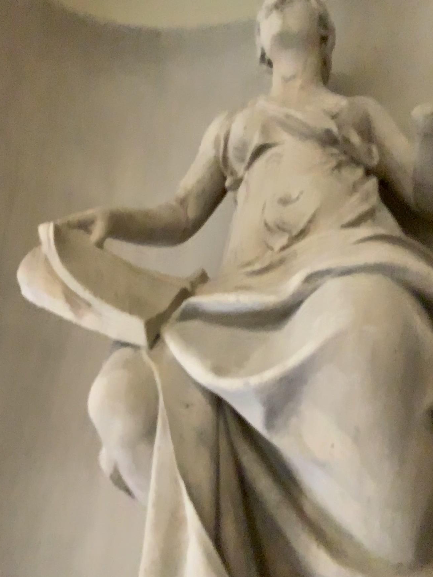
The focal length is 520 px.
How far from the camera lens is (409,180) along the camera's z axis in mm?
2089

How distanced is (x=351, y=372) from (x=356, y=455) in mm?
169

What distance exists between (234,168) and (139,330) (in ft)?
3.55

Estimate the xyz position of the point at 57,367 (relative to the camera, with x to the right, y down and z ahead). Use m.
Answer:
(-0.77, 0.38, 2.53)

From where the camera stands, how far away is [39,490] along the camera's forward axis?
91.6 inches

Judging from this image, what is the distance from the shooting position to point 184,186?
2299mm

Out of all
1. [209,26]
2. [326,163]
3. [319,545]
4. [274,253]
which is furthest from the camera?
[209,26]

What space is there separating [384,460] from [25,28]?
10.3ft

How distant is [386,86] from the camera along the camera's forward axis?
9.04ft

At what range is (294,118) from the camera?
2.07 metres

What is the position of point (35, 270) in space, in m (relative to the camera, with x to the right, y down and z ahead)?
(-0.53, -0.05, 1.54)

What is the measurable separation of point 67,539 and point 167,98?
8.20 feet

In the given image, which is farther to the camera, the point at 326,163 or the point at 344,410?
the point at 326,163

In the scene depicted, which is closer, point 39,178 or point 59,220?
point 59,220

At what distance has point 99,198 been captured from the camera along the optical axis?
9.67 feet

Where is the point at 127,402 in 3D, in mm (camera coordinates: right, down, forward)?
(-222, 285, 1307)

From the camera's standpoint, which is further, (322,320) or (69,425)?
(69,425)

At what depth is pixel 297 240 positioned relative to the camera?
1748mm

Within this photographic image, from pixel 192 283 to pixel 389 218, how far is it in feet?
2.37

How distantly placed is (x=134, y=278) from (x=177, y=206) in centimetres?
70

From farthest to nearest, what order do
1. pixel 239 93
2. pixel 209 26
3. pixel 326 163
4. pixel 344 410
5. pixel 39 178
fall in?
pixel 209 26 → pixel 239 93 → pixel 39 178 → pixel 326 163 → pixel 344 410

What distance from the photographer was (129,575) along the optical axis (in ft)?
7.36

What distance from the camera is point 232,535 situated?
115cm
